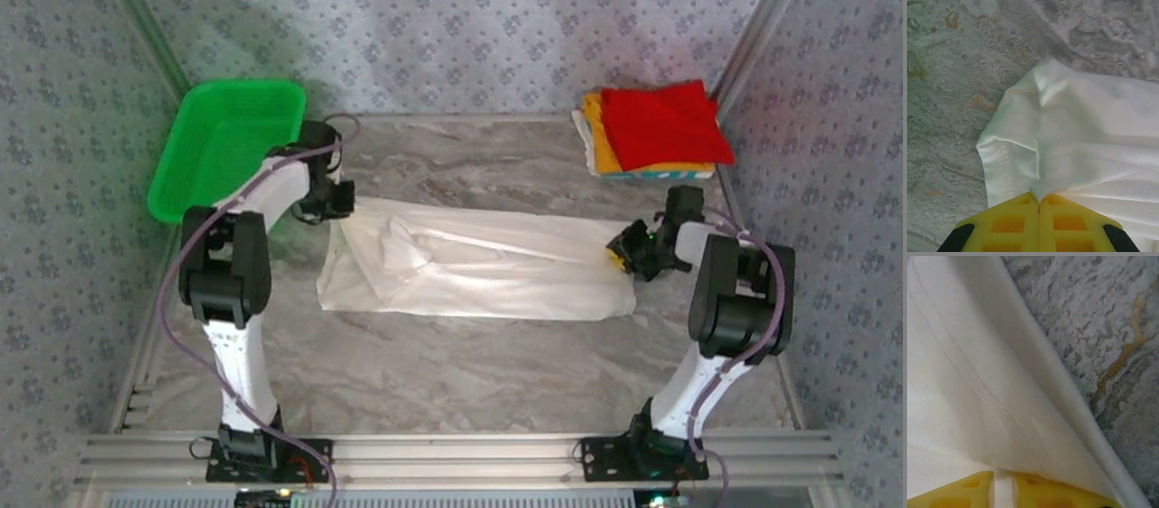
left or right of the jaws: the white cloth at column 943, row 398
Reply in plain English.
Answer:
My answer: left.
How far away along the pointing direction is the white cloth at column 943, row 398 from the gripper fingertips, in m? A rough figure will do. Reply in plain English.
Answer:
Something like 0.02 m.
